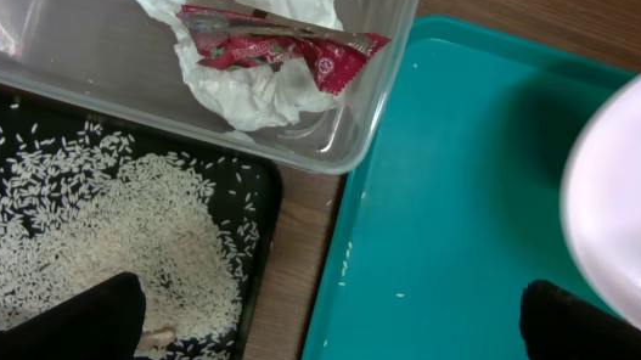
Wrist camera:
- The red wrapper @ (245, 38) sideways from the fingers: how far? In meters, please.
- Left: 0.057 meters
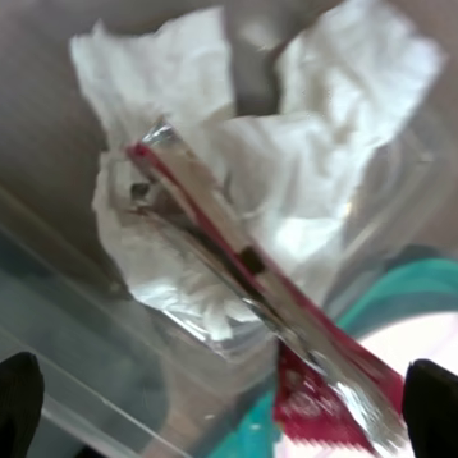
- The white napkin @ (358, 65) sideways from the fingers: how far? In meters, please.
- Right: 0.056 meters
